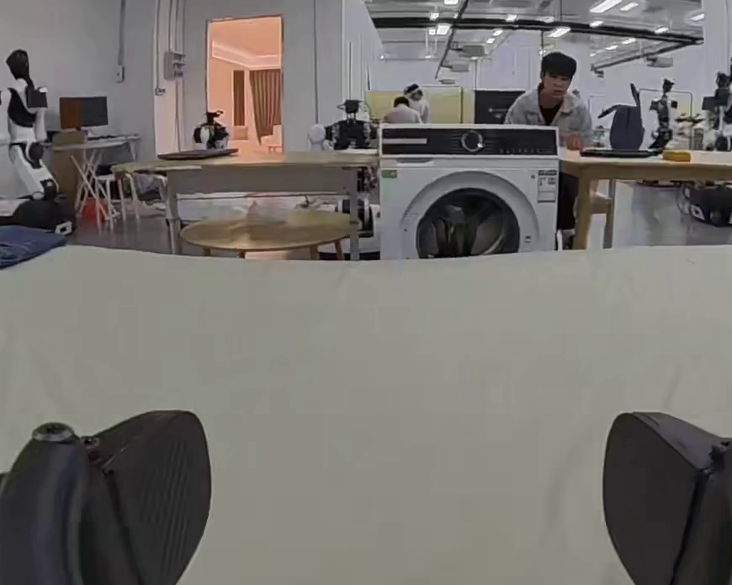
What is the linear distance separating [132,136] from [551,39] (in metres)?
7.12

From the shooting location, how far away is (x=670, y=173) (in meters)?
1.39

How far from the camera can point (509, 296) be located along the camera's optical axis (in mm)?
796

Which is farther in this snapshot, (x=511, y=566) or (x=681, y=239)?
(x=681, y=239)

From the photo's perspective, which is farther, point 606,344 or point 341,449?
point 606,344

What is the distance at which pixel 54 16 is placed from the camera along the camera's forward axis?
164.31 inches

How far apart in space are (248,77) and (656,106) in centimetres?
581.9

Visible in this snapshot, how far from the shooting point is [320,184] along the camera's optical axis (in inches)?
64.93

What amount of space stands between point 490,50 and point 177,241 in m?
7.47

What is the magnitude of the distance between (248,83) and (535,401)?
22.087 ft

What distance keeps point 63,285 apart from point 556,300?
0.91 m

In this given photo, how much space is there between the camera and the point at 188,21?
222.35 inches

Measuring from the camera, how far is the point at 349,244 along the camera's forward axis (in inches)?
73.25

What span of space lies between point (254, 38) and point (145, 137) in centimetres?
207.5

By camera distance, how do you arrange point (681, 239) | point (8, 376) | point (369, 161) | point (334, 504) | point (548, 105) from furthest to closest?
point (681, 239)
point (548, 105)
point (369, 161)
point (8, 376)
point (334, 504)

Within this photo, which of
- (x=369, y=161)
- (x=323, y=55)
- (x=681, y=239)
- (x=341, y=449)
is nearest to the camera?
(x=341, y=449)

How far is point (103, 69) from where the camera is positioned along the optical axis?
5205mm

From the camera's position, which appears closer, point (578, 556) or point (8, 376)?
point (578, 556)

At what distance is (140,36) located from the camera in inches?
204.18

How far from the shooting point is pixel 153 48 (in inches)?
206.48

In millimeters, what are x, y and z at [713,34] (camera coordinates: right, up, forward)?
(4800, 3338, 4697)

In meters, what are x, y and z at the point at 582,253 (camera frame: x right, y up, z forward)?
(0.486, 0.076, 1.004)

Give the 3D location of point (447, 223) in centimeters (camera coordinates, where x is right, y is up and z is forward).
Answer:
(27.1, 22.9, 157.2)
